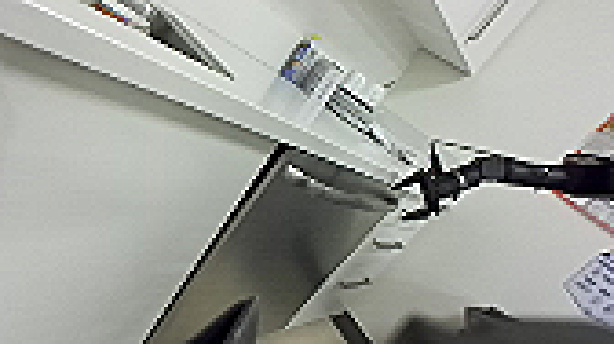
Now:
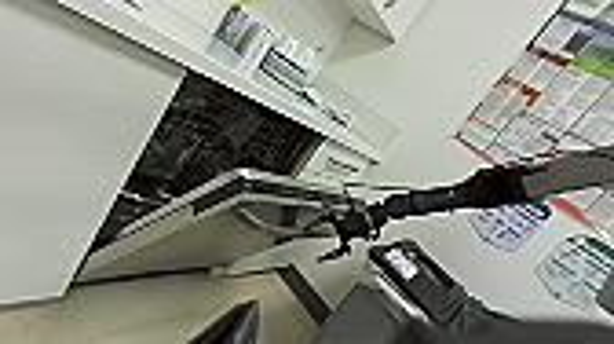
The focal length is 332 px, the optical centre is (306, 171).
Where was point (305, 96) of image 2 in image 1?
[372, 137]
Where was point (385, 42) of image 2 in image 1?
[459, 74]
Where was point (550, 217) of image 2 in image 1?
out of view
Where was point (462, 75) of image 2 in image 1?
[555, 115]
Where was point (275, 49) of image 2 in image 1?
[342, 85]
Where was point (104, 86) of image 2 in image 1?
[190, 169]
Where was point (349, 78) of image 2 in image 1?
[413, 111]
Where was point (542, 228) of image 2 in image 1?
out of view
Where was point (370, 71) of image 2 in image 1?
[440, 104]
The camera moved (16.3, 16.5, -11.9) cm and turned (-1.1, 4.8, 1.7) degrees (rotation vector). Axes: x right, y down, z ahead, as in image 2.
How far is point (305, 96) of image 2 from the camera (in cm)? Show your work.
Match in image 1: (372, 137)
Lens distortion: small
Without the rotation = (372, 137) rotated by (1.1, -4.8, -1.7) degrees = (342, 130)
Shift in x = 342 − 305 = 37 px
Pixels from centre = 342 − 306 = 36 px
Depth = (focal length × move right − pixels from centre × move ahead) / shift = (332 × 16.3 − 36 × (-11.9)) / 37 = (5411.6 − (-428.4)) / 37 = 5840 / 37 = 157.8 cm
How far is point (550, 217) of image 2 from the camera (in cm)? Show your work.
Match in image 1: out of view, so can't triangulate
Depth by eye ≈ 128.7 cm
